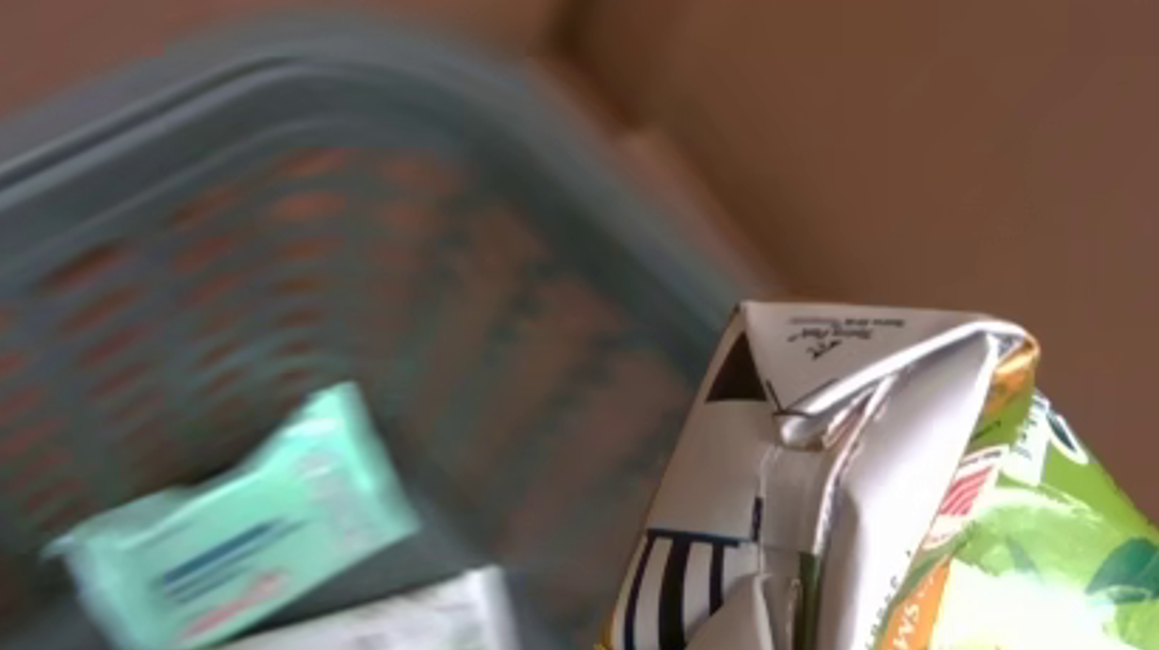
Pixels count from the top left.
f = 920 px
the teal wipes pack - width - 6.2 centimeters
the teal wipes pack distance to camera - 39.4 centimeters
